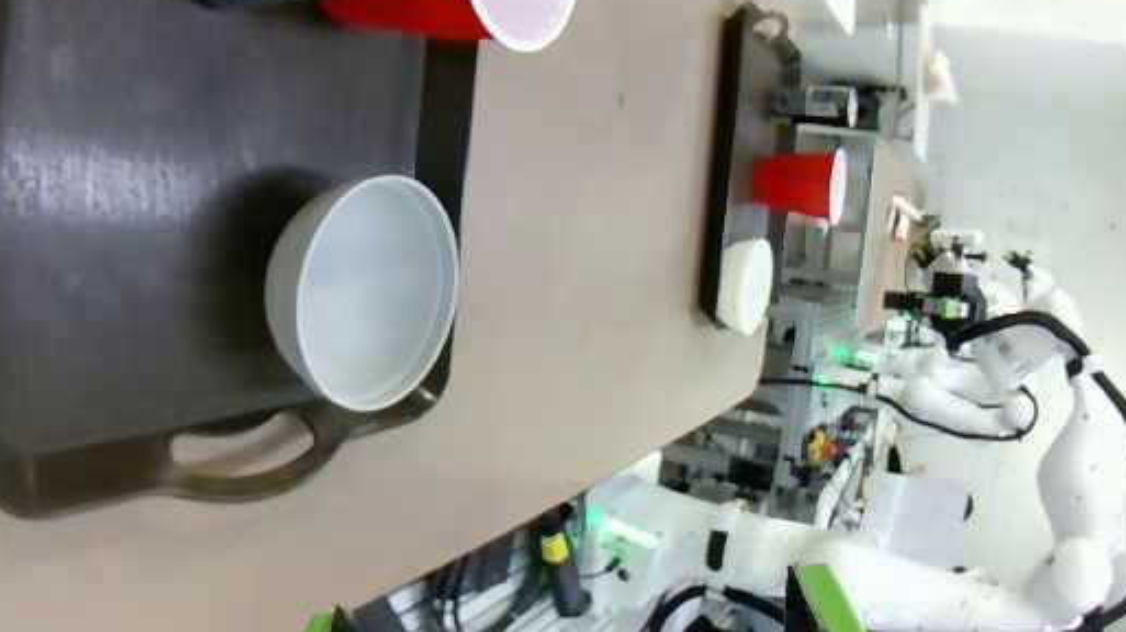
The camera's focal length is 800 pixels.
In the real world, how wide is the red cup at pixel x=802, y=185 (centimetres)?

Close to 7.6 cm.

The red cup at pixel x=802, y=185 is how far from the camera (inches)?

Roughly 38.0 in from the viewpoint.

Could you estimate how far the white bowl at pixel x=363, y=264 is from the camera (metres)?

It's roughly 0.409 m from the lens.

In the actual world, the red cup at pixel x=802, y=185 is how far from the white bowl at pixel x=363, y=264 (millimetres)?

Roughly 710 mm.

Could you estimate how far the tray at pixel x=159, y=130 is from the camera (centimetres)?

Depth: 30.6 cm.

